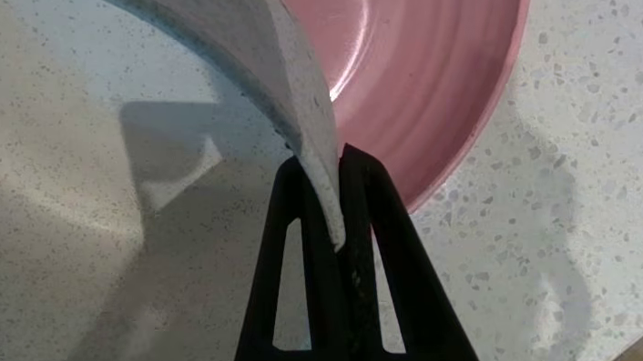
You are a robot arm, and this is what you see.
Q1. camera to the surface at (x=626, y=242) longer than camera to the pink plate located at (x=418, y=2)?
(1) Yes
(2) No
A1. 1

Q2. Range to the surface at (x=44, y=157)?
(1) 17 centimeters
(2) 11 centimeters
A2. 1

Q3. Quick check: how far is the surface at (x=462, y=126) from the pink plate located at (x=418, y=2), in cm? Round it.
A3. 5 centimeters

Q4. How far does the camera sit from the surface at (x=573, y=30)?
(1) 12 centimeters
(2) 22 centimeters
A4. 2

